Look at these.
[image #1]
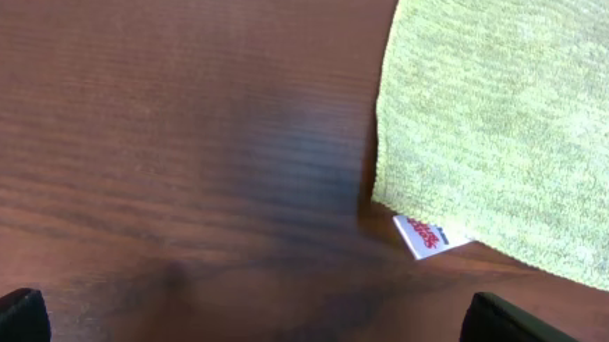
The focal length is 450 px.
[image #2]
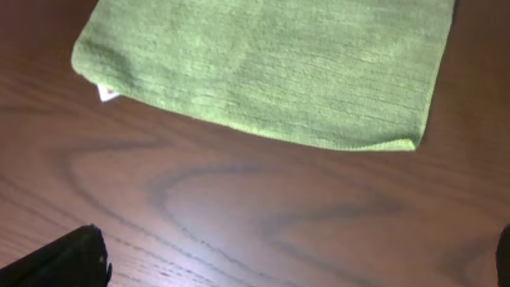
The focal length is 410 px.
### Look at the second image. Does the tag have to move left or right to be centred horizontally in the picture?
Right.

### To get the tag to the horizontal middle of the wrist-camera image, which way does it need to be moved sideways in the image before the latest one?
Left.

